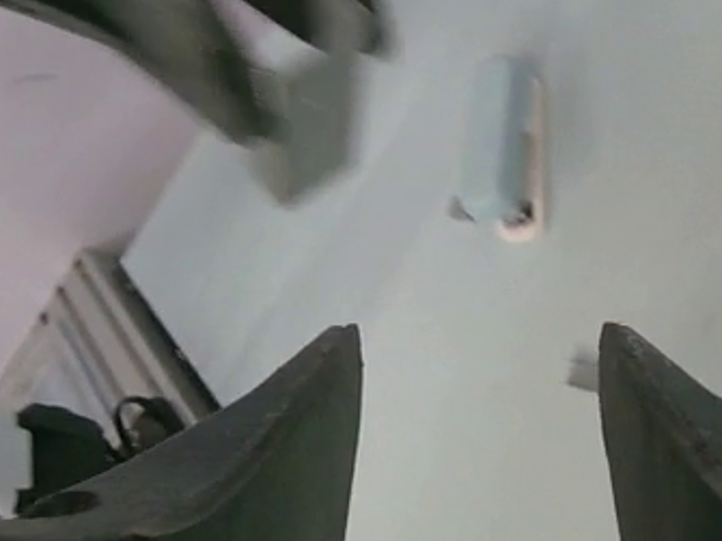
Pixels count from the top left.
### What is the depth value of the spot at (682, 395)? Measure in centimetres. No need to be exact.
Estimated at 10 centimetres.

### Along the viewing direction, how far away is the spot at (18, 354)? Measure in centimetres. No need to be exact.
Roughly 82 centimetres from the viewpoint.

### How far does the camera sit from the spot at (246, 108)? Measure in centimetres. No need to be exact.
Roughly 10 centimetres.

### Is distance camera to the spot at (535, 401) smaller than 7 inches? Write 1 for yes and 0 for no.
0

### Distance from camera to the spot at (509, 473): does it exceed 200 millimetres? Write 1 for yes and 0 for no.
1

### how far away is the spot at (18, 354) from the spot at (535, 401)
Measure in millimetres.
It comes to 555 millimetres.

